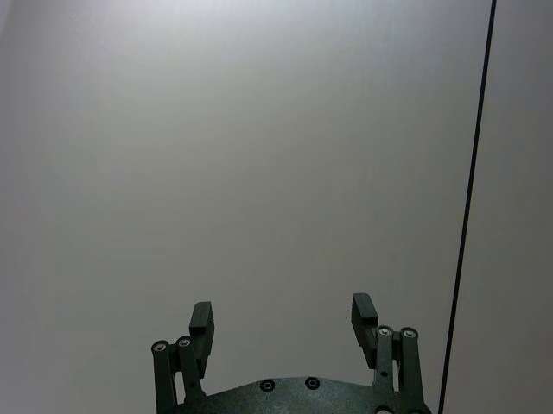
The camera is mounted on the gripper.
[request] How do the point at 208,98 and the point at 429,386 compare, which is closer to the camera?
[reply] The nearer one is the point at 429,386.
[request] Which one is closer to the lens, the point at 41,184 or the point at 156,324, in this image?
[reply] The point at 156,324, it seems.
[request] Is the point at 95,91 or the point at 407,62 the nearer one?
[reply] I'd say the point at 407,62.
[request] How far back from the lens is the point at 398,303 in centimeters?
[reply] Somewhere near 36.3 cm.
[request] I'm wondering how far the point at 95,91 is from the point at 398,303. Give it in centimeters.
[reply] Around 58.5 cm.
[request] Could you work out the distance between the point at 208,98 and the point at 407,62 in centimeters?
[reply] Straight line: 28.1 cm.
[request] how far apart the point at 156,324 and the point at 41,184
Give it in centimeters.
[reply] Around 36.0 cm, point to point.
